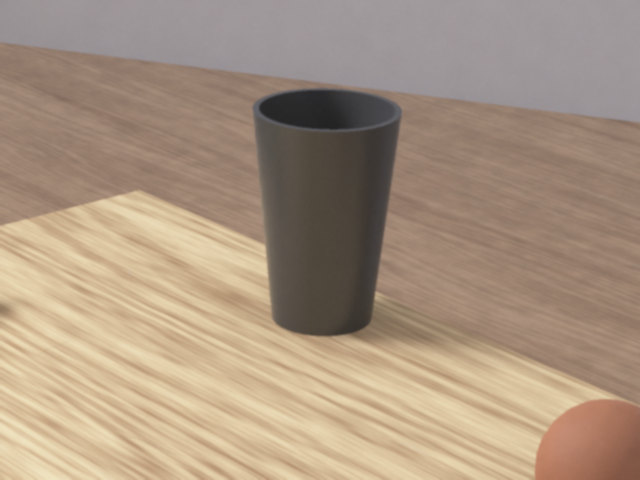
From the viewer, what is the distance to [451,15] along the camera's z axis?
441.7 cm

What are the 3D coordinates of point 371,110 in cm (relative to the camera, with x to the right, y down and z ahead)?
(2.6, -6.5, 92.7)

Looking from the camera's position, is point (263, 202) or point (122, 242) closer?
point (263, 202)

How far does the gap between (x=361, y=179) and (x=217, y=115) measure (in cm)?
344.6

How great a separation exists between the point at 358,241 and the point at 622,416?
219mm

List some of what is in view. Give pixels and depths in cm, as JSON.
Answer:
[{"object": "cup", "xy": [324, 203], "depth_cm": 88.4}]

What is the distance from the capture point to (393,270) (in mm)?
3426

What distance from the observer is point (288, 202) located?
0.89m

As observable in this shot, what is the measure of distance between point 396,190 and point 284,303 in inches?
115.65

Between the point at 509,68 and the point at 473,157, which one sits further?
the point at 509,68

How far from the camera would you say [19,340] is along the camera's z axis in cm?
90.3

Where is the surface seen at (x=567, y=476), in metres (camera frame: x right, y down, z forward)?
(0.095, 0.091, 0.709)

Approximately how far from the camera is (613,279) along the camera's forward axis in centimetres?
341.2

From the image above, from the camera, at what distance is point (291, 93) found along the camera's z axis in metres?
0.93

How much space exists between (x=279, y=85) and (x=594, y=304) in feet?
4.85

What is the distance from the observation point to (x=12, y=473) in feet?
2.55

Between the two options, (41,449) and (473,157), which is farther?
(473,157)

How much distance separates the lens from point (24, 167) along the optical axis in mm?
3924
